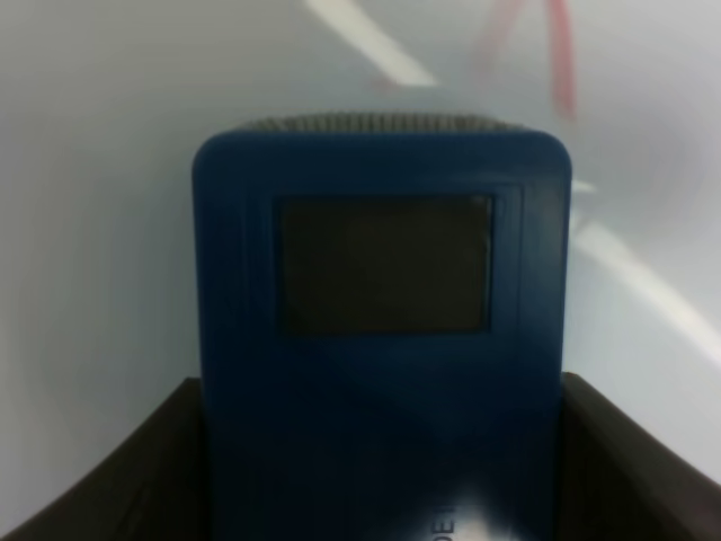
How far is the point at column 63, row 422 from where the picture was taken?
The camera sees the point at column 63, row 422 at a depth of 5.0in.
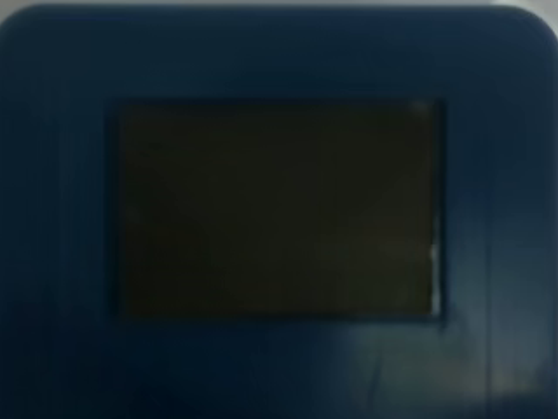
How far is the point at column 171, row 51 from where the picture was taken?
The camera sees the point at column 171, row 51 at a depth of 3.8in.
